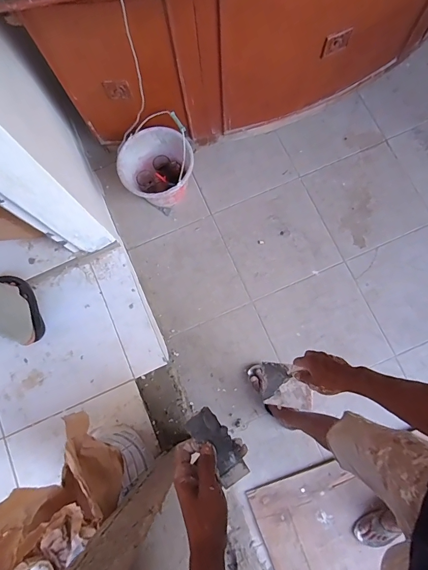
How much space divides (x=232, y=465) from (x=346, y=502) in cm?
99.4

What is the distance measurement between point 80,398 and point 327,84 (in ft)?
4.769

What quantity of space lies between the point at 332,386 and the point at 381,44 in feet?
4.075

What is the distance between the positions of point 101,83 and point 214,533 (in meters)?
1.208

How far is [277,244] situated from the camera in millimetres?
1387

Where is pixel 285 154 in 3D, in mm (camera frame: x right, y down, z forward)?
(296, -540, 1444)

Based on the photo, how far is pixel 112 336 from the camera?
50.14 inches

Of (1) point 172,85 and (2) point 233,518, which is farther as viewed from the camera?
(2) point 233,518

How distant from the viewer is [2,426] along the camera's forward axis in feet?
4.003

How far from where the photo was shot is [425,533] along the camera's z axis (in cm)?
47.4

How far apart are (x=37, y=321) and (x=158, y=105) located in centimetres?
87.4

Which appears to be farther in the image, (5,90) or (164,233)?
(164,233)

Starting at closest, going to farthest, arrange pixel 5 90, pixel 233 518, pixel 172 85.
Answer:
pixel 5 90, pixel 172 85, pixel 233 518

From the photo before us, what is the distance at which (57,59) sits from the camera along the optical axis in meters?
0.994

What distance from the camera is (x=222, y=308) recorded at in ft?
4.490

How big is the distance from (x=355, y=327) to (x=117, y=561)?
1.088m

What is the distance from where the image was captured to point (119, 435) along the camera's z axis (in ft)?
3.452

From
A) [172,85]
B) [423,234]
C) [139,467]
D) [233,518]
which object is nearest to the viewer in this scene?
[139,467]

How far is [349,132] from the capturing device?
1.440m

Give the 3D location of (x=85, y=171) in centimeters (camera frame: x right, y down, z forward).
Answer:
(-51.0, -45.2, 138.7)

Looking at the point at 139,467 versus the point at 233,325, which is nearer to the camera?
the point at 139,467

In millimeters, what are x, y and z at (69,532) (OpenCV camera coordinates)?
(-293, 504, 709)

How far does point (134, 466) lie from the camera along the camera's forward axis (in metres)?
0.969
